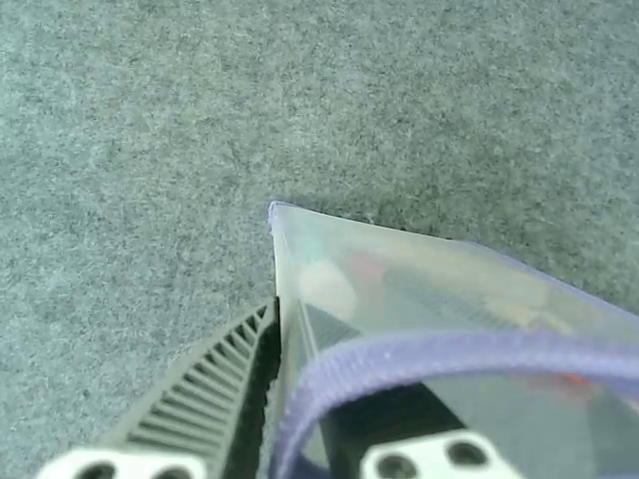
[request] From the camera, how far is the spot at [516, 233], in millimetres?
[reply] Roughly 296 millimetres.
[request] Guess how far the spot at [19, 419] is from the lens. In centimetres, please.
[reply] Roughly 25.7 centimetres.
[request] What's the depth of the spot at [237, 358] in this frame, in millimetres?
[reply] Roughly 106 millimetres.
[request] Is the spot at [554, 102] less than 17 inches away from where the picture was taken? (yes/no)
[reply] Yes.
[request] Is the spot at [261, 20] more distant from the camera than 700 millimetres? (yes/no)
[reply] No.
